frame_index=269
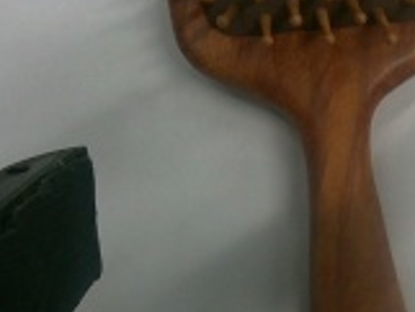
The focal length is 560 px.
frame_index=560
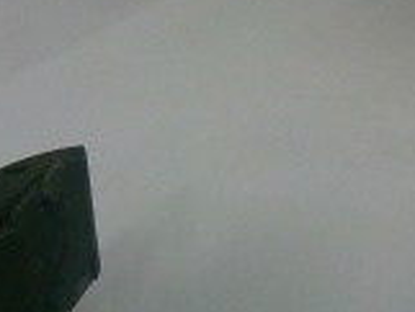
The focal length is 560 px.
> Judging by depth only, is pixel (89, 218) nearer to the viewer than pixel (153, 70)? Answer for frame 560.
yep
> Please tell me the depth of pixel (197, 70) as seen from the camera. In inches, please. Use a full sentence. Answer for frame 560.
From the lens, pixel (197, 70) is about 8.3 inches away.
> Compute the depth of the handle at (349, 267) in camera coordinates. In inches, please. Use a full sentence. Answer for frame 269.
The distance from the camera to the handle at (349, 267) is 5.5 inches.
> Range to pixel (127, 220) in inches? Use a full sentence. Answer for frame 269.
Pixel (127, 220) appears at a camera distance of 6.5 inches.
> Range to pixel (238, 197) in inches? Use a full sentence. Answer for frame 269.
The depth at pixel (238, 197) is 6.4 inches.
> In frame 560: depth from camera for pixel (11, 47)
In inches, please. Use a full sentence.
The z-distance from the camera to pixel (11, 47) is 8.7 inches.
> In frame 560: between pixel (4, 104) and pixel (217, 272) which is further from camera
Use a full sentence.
Of pixel (4, 104) and pixel (217, 272), the camera is farther from pixel (4, 104).
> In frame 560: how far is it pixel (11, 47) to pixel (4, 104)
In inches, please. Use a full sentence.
The actual distance between pixel (11, 47) and pixel (4, 104) is close to 1.2 inches.
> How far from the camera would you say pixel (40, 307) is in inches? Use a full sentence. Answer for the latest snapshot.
In camera coordinates, pixel (40, 307) has a depth of 3.2 inches.
